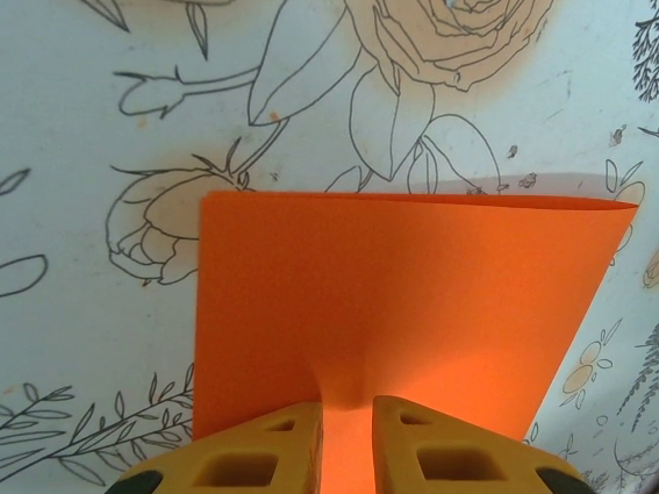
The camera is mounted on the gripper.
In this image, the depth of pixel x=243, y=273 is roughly 7.0cm.
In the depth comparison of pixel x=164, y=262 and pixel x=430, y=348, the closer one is pixel x=164, y=262.
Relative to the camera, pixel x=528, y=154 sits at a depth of 8.8cm.
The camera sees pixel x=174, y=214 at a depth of 6.2cm.
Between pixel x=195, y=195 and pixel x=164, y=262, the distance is 1.1cm.
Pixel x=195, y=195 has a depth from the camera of 6.3cm.
